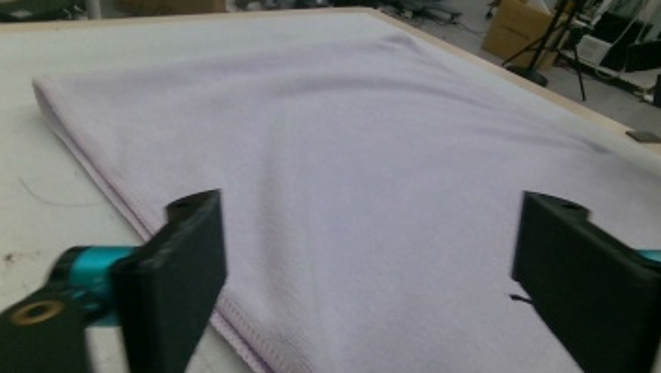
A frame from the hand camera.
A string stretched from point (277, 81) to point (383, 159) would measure 12.7 centimetres.
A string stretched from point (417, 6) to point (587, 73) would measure 136.1 centimetres.
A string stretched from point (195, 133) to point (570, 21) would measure 292.5 centimetres.
